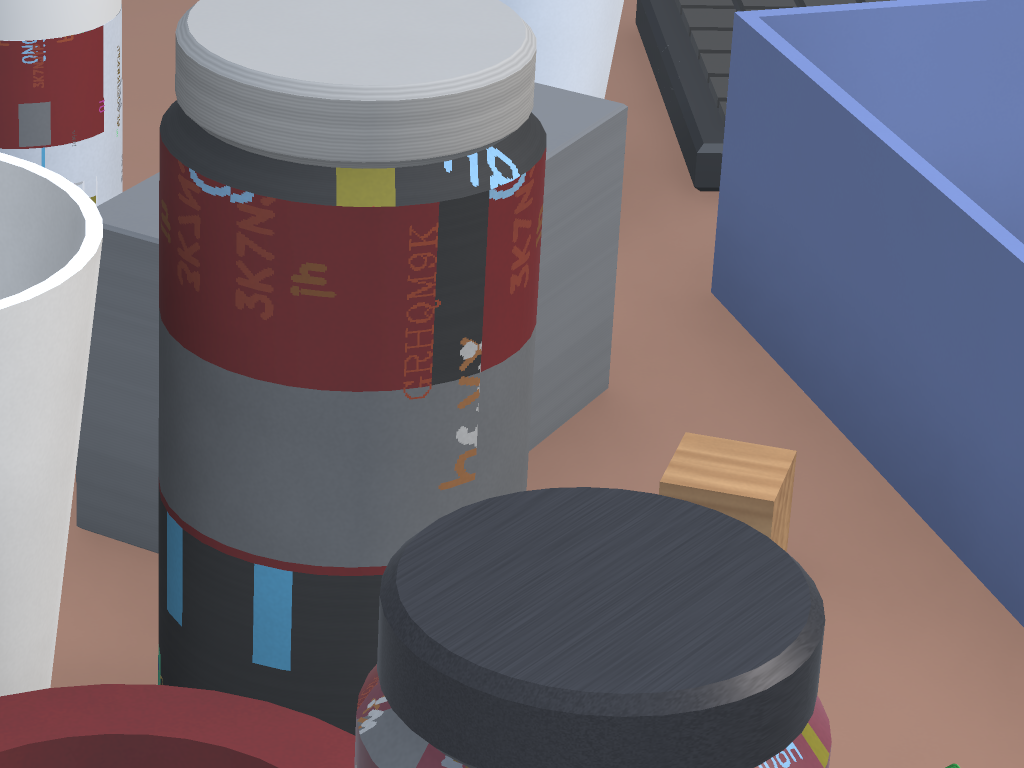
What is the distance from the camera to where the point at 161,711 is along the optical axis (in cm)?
54.6

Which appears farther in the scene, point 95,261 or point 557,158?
point 557,158

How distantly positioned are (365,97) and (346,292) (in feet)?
0.113

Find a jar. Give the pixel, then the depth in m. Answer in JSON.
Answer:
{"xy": [334, 321], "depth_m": 0.557}

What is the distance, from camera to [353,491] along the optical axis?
22.51 inches

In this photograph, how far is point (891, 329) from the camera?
28.68 inches

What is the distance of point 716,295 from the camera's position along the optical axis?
32.45 inches

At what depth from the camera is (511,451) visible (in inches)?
23.21

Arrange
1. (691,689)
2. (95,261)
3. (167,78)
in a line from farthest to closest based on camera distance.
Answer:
(167,78)
(95,261)
(691,689)

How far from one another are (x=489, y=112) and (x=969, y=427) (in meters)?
0.183

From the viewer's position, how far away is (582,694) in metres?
0.393

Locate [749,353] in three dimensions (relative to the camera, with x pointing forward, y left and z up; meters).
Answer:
(0.796, -0.058, 0.007)

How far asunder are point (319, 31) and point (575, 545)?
0.550 ft

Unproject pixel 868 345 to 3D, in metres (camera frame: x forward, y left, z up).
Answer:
(0.741, -0.081, 0.009)

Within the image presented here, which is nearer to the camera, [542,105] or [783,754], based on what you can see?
[783,754]

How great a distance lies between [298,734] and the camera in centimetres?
54.2

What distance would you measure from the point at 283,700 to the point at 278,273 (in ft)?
0.277

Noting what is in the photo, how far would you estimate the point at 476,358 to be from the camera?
57.1 cm
